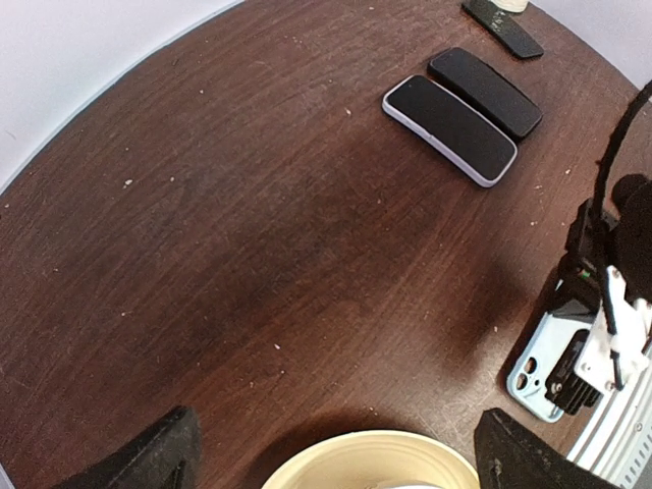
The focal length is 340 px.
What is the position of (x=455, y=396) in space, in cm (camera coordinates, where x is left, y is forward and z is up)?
(-10.5, 26.8, -12.3)

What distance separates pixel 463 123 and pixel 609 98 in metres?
0.336

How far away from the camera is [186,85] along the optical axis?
363 millimetres

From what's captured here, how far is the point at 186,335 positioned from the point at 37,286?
20.4 centimetres

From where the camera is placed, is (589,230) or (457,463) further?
(457,463)

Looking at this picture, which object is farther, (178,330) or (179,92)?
(179,92)

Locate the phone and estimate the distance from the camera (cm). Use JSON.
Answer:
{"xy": [485, 92], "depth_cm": 35.8}

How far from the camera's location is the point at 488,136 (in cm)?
33.7

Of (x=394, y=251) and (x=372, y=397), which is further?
(x=394, y=251)

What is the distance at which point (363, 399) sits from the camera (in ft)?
0.873

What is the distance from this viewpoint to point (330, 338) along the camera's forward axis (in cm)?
28.1

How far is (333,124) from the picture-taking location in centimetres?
34.6

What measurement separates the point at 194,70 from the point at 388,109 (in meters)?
0.252

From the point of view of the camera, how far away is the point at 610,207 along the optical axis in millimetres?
331

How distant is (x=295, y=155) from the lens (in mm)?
333

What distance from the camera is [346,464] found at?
233mm

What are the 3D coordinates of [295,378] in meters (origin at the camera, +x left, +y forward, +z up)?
(0.032, 0.270, -0.102)

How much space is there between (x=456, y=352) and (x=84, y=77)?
56.4 centimetres
